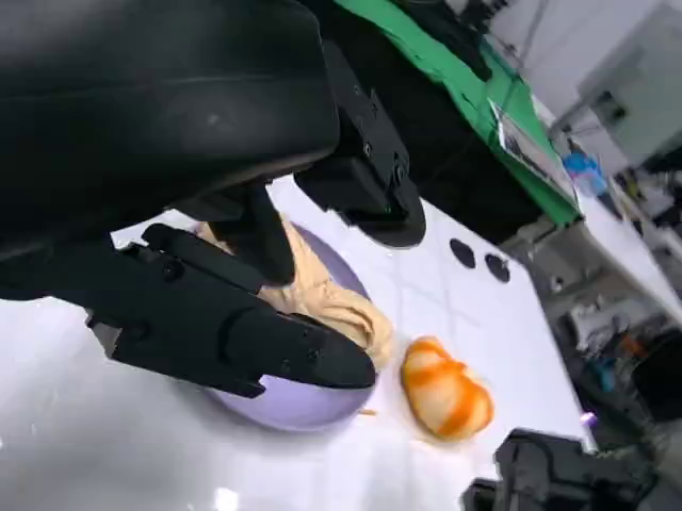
point-to-point distance the lilac plate at (289, 410)–the beige towel at (320, 297)	86 mm
camera depth of the spot at pixel (493, 266)	679 mm
farther from lens, the lilac plate at (289, 410) or the spot at pixel (477, 267)	the spot at pixel (477, 267)
lens-to-beige towel at (320, 297) distance	324 mm
farther target (the spot at pixel (438, 84), the spot at pixel (4, 328))	the spot at pixel (438, 84)
